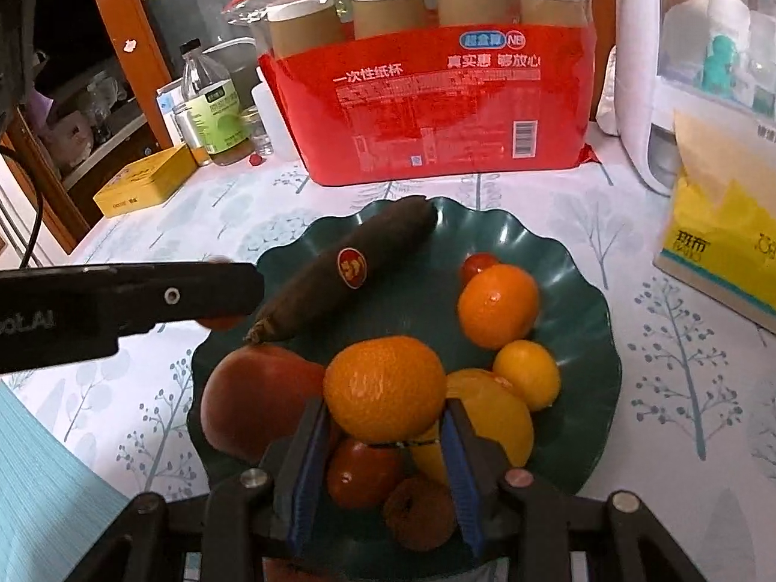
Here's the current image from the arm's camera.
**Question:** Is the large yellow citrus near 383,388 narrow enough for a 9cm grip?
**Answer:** yes

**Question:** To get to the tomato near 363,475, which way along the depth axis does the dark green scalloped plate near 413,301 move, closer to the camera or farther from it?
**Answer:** closer

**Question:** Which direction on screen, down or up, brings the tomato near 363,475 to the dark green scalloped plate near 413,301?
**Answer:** up

